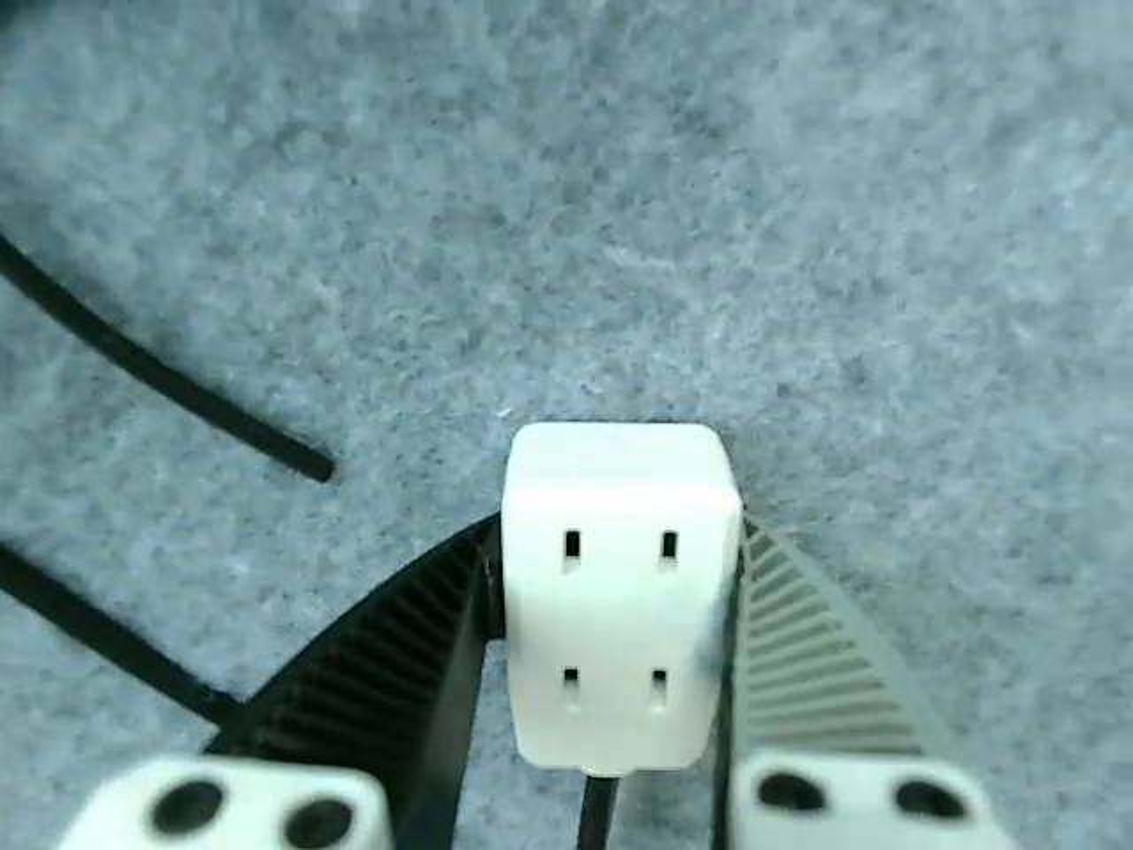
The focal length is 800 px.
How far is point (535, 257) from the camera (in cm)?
10.8
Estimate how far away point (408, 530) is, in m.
0.127
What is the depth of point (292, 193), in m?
0.105
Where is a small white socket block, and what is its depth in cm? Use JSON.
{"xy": [624, 514], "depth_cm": 10.7}
